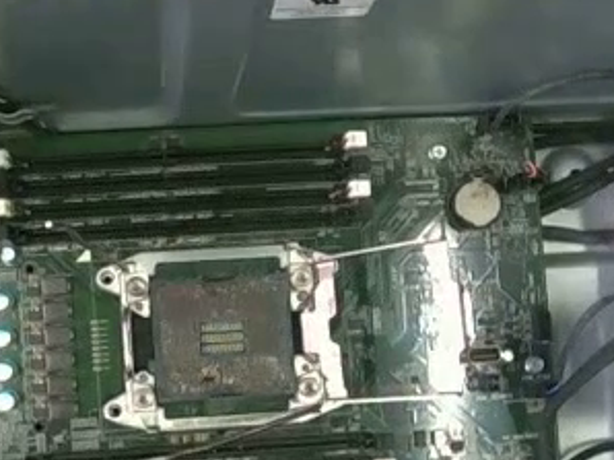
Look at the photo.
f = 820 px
**For someone facing the lens head-on, which arm, right or left, could reach the motherboard at (101, 333) without crossing their body?
(a) right
(b) left**
a

**After spinning the image a full circle, would the motherboard at (101, 333) lie right or left of centre?
(a) right
(b) left**
b

